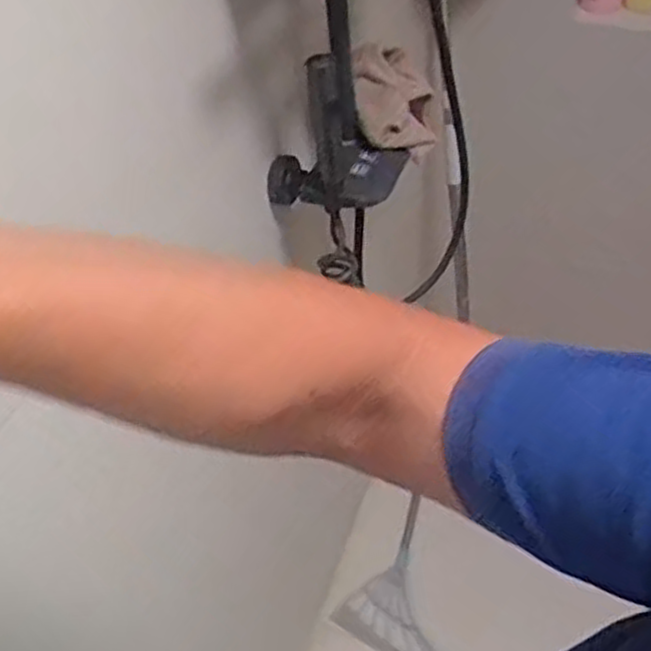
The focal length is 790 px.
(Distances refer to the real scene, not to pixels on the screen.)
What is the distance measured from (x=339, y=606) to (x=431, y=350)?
4.526 feet

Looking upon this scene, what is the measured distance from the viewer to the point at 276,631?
1.581 meters

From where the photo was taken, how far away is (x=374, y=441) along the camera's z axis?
13.86 inches

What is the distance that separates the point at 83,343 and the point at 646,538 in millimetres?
210

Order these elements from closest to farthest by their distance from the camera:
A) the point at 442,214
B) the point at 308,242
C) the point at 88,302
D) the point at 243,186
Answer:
the point at 88,302
the point at 243,186
the point at 308,242
the point at 442,214

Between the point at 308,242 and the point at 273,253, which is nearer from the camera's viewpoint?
the point at 273,253

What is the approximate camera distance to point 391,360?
33.1cm

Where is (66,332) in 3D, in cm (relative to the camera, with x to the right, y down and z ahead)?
(-9.8, 0.3, 29.3)

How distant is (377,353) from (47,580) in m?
1.202

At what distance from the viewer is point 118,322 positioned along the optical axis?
0.991ft

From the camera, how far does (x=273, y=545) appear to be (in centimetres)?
159.3

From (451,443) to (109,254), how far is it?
6.16 inches

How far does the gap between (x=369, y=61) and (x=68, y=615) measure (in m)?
1.049

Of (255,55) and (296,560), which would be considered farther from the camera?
(296,560)

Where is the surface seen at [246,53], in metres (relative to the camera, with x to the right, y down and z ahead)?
(-0.081, -0.279, 0.796)

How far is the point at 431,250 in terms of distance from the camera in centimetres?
168.2

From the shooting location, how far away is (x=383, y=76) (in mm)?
945

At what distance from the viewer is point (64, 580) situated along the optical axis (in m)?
1.372

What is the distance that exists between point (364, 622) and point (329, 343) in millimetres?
1392

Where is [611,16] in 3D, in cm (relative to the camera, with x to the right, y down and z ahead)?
(46.2, -50.1, 128.5)

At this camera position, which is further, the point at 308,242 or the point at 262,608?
the point at 262,608

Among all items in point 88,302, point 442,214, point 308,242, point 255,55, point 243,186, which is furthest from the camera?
point 442,214

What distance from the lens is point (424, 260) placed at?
173.5 cm
